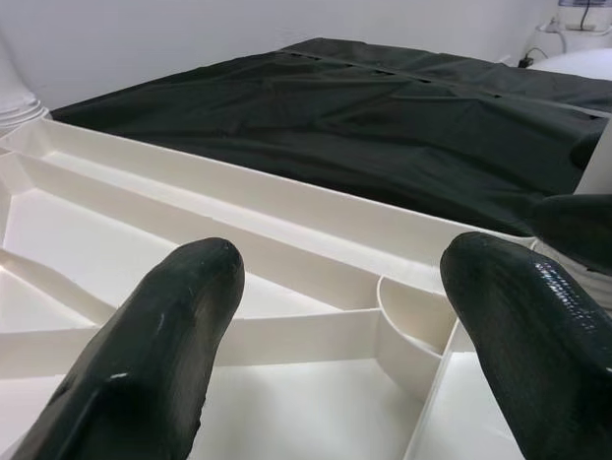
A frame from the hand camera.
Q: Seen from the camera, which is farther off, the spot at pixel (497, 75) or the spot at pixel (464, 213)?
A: the spot at pixel (497, 75)
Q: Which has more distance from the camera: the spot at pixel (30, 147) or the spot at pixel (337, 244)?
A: the spot at pixel (30, 147)
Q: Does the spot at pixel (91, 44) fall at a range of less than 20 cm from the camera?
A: nope
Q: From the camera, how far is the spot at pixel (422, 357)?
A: 15.2 cm
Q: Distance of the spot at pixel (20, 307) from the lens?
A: 21.3 cm
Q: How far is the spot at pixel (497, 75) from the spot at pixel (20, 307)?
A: 51.4 cm
